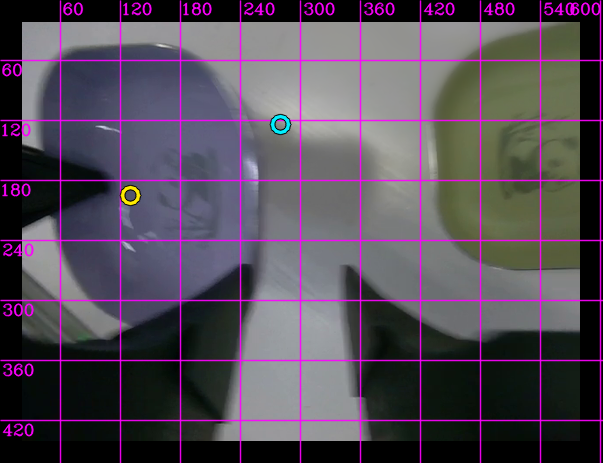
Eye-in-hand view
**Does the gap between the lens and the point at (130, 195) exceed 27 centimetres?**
no

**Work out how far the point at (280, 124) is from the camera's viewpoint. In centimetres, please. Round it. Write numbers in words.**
twenty-nine centimetres

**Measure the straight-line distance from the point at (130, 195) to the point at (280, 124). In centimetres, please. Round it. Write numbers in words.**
fourteen centimetres

